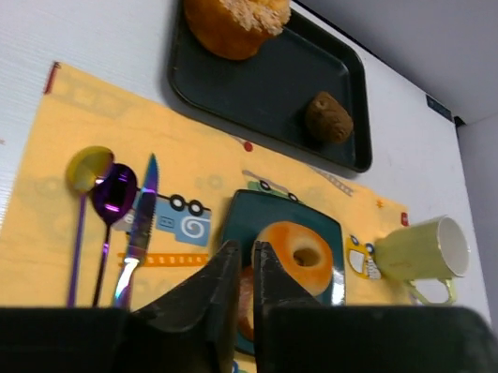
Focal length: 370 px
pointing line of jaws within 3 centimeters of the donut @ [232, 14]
No

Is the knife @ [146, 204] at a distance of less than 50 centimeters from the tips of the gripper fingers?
Yes

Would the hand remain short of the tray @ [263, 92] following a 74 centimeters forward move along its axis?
No

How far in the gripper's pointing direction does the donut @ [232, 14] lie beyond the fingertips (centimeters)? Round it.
35

